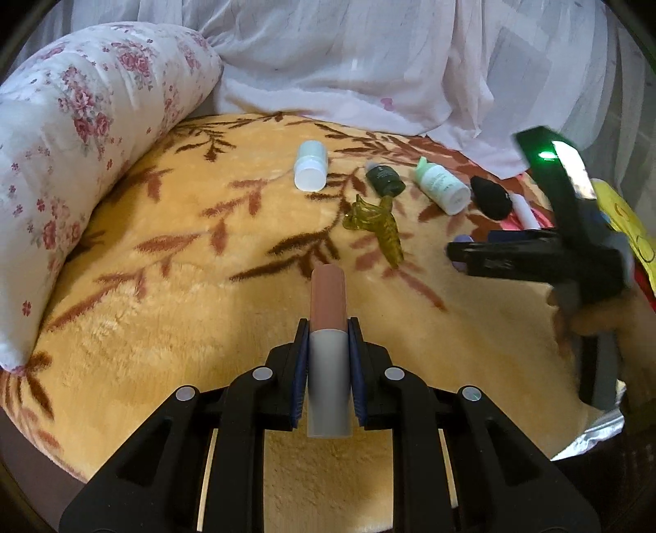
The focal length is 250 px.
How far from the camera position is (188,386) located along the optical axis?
0.07 meters

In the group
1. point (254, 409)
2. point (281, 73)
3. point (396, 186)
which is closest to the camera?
point (254, 409)

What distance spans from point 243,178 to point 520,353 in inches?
13.04

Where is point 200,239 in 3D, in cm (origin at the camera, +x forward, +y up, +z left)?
(20.5, 2.4, 11.7)

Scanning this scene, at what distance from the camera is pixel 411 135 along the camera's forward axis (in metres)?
0.50

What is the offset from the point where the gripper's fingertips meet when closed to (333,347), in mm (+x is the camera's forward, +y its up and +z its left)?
(-31, 2, -2)

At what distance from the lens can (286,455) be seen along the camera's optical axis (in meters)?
0.10

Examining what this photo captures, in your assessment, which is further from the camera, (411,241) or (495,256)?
(411,241)

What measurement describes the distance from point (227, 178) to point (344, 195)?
14.2cm

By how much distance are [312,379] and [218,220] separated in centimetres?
19.0

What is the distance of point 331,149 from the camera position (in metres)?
0.38

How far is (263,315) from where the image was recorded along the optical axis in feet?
0.51

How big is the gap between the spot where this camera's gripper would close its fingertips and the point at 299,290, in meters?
0.05

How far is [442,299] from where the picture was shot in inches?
7.33

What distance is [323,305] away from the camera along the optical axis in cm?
11.5

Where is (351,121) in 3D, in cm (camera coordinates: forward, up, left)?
(47.5, 30.7, -4.7)

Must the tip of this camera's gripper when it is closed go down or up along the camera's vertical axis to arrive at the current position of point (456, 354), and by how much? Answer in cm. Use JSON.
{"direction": "down", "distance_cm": 2.4}

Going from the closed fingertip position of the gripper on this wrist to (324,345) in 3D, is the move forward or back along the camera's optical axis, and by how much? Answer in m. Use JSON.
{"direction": "back", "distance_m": 0.031}

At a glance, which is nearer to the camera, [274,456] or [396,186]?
[274,456]

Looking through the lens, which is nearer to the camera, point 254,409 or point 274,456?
point 254,409

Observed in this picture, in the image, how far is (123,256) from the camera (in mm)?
168

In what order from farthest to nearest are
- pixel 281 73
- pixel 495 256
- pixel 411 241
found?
pixel 281 73 → pixel 411 241 → pixel 495 256

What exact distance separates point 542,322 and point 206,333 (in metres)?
0.29

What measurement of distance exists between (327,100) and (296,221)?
386 mm

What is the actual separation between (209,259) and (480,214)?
362 millimetres

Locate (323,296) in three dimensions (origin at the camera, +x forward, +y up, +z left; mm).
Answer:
(120, -14, 3)

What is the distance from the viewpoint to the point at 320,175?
0.875 feet
